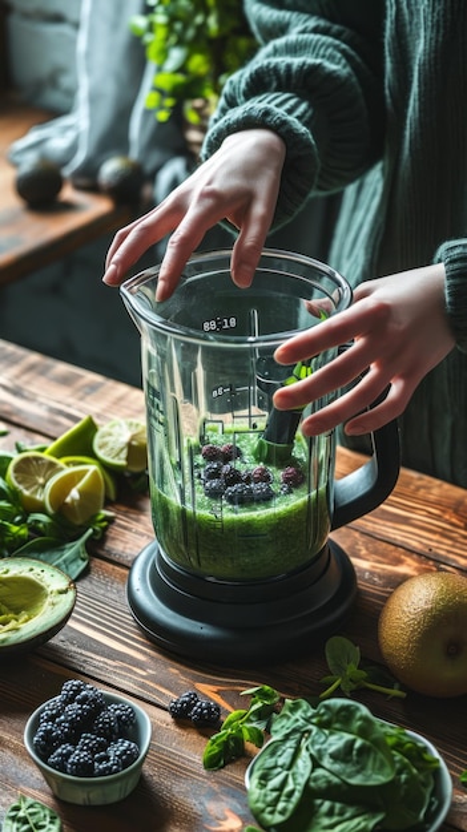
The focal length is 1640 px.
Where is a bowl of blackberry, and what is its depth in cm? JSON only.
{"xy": [88, 743], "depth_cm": 98.1}
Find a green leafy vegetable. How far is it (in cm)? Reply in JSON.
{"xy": [351, 671], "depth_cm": 107.6}
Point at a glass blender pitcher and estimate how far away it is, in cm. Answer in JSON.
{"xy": [241, 465], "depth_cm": 108.4}
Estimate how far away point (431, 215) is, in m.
1.348
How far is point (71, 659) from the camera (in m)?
1.099
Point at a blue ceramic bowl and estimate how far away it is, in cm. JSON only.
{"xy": [101, 783], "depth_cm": 96.9}
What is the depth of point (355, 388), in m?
1.001
